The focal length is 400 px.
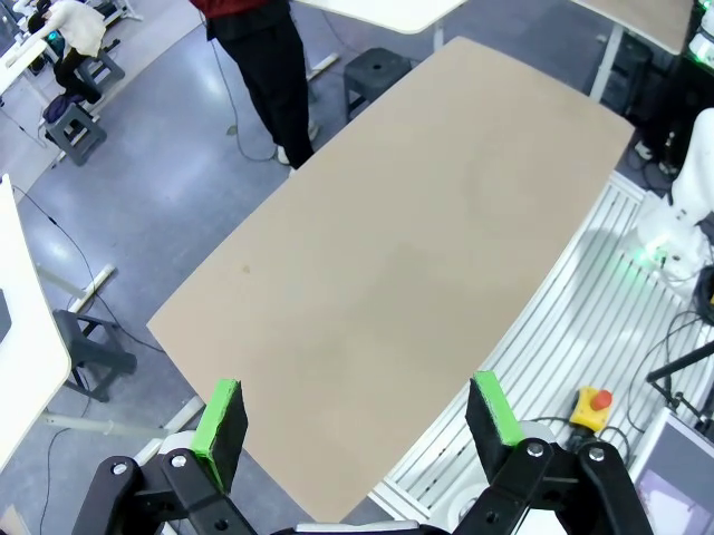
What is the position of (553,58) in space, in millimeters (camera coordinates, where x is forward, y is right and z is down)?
(2160, 1305, -1425)

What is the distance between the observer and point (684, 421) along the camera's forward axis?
0.664 m

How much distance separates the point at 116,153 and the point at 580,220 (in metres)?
2.866

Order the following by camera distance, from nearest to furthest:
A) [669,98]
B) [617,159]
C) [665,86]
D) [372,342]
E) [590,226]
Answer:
[372,342]
[617,159]
[590,226]
[669,98]
[665,86]

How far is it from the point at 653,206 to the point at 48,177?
3765 millimetres

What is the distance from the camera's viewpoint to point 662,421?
2.138 feet

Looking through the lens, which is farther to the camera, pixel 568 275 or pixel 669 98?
pixel 669 98

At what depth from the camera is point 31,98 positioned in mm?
2970

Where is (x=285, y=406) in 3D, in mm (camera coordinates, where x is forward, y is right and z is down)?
(732, -131, 246)

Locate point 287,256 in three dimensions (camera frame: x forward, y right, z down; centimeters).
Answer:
(85.6, -14.3, -4.1)

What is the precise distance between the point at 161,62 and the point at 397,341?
335.2cm

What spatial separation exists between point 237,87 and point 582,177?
2.374m

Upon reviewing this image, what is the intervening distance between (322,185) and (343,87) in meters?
1.691

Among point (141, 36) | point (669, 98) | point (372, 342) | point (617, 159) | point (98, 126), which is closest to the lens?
point (372, 342)

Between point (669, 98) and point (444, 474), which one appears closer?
point (444, 474)

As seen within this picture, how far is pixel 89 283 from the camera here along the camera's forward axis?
2.044 meters

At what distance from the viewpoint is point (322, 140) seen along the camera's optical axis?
2.155 metres

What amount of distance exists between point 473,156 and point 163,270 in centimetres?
171.0

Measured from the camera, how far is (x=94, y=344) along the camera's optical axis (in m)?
1.540

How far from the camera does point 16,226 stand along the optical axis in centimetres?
110.7

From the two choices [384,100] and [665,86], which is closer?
[384,100]

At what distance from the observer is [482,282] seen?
76.6 cm

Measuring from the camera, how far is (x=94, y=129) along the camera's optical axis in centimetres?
246.2
